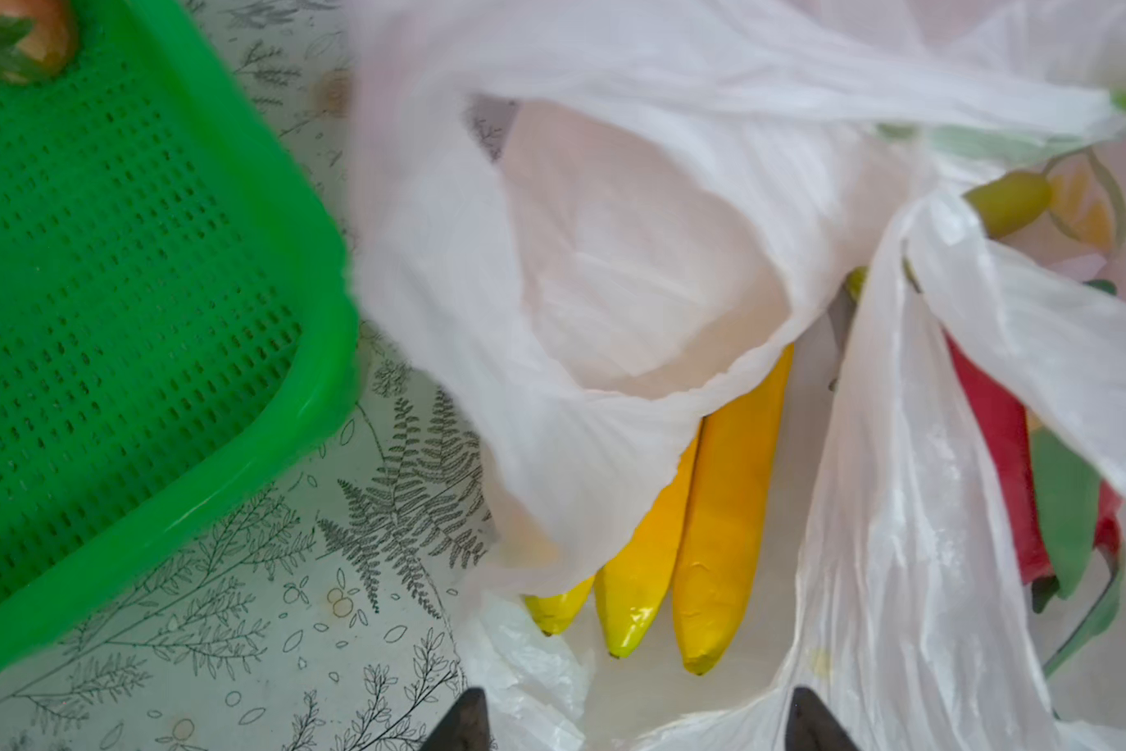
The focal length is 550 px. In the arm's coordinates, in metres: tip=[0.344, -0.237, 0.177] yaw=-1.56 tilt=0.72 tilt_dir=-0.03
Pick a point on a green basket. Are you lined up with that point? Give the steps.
Green basket: pixel (114, 252)
Going straight down, the gripper lands at: (624, 633)
Offset right in the picture: about -0.257 m
Offset up in the picture: about 0.167 m
Picture right, in the arm's axes = (cos(yaw), sin(yaw)) = (cos(-1.56), sin(-1.56)) = (0.011, -1.000)
Picture up, in the arm's axes = (-sin(yaw), cos(yaw)) = (1.000, 0.011)
Move = offset right * picture right + offset up * picture up = -0.257 * (0.011, -1.000) + 0.167 * (1.000, 0.011) = (0.164, 0.259) m
Goal = tip + move = (0.344, -0.237) + (0.164, 0.259) = (0.508, 0.022) m
Length of the move = sqrt(0.164^2 + 0.259^2) = 0.307 m
Lined up (within 0.02 m)? 0.307 >= 0.02, so no
